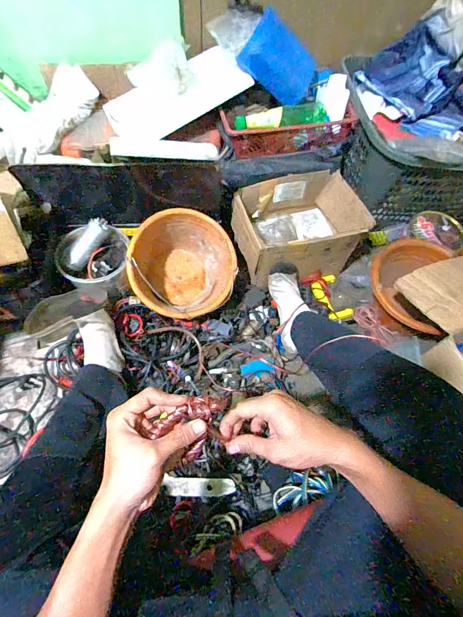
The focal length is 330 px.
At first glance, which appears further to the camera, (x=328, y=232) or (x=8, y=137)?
(x=328, y=232)

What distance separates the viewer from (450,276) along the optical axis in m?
0.748

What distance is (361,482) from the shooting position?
34.5 centimetres

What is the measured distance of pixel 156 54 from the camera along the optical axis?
751mm

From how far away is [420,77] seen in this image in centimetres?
87.3

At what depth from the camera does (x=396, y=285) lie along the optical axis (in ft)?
2.504

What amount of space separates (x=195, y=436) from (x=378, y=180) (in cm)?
81.2

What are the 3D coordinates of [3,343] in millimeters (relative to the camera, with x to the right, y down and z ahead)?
(-555, 85, 800)

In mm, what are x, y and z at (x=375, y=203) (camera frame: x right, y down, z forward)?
(399, -293, 912)

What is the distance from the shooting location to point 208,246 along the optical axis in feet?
2.847

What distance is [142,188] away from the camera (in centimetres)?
81.2

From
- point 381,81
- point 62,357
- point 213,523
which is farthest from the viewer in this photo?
point 381,81

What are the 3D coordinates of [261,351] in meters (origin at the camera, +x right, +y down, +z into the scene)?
(0.076, 0.108, 0.823)

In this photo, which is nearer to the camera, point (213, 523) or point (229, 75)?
point (213, 523)

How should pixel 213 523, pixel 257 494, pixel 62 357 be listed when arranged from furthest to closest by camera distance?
pixel 62 357 → pixel 257 494 → pixel 213 523

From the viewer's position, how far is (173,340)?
31.10 inches

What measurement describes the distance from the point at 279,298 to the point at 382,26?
0.776 metres

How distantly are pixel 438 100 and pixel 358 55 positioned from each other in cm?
24.4

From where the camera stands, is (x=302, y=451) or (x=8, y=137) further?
(x=8, y=137)

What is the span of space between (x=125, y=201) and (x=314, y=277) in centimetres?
54.3

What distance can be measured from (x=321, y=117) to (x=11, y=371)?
99.0 centimetres

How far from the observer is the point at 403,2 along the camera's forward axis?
32.46 inches

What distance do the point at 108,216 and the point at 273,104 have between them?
0.503 metres
